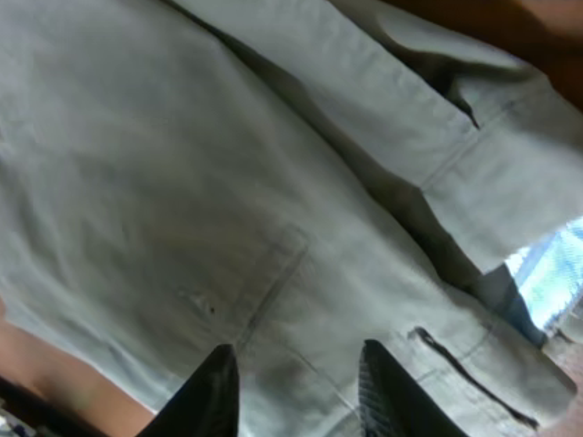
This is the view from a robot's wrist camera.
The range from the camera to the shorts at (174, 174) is 8.5 in.
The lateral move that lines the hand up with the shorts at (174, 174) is 2.3 in to the left.
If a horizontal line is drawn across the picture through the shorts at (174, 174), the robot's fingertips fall below it.
